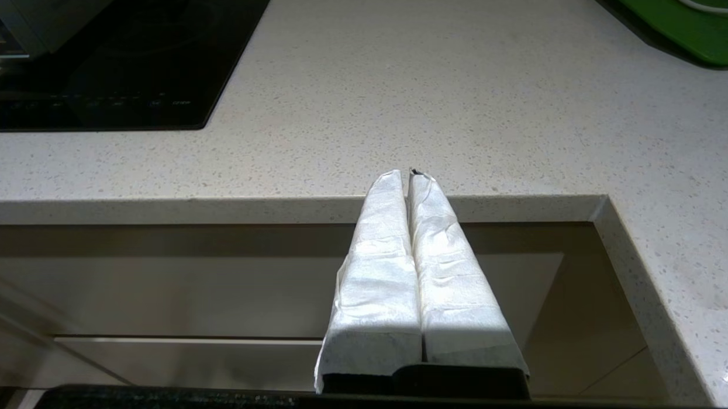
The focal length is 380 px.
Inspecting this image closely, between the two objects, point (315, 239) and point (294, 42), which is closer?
point (315, 239)

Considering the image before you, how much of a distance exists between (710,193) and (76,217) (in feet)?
1.53

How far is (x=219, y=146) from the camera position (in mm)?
314

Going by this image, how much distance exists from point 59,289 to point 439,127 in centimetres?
40.0

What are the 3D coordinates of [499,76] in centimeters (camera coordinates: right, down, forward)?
(13.2, -12.4, 36.4)

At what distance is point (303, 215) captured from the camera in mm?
283

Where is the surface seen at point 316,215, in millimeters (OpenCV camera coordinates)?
(-36, 8, 282)

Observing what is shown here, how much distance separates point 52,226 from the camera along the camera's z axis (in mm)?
305

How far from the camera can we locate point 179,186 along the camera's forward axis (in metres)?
0.29

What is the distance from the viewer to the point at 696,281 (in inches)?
8.47

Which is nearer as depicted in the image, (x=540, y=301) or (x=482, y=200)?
(x=482, y=200)

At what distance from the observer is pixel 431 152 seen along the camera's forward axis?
29.6 centimetres

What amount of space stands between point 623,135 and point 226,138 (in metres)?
0.33

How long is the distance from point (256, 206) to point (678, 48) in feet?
1.46

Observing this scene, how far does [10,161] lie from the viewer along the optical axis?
0.32 metres

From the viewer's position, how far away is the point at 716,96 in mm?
326

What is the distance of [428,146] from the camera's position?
301 millimetres

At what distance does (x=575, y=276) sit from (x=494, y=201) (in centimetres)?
12.0

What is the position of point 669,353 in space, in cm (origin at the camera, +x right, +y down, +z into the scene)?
(17.3, 8.4, 20.8)

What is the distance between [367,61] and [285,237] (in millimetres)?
209
